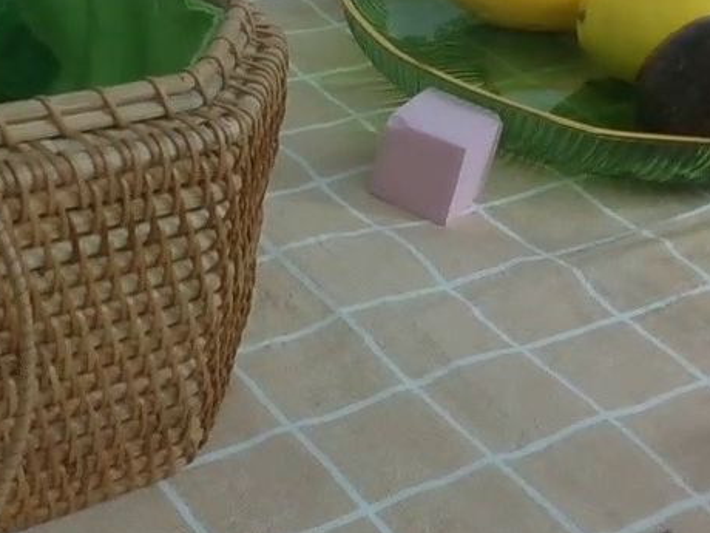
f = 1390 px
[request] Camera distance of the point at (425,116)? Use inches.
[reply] approximately 21.6 inches
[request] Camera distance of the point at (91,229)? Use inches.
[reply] approximately 13.0 inches
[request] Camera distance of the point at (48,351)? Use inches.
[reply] approximately 13.4 inches
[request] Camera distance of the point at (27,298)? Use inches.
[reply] approximately 12.6 inches
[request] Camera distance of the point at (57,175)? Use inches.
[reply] approximately 12.5 inches
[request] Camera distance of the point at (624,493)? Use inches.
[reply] approximately 17.3 inches
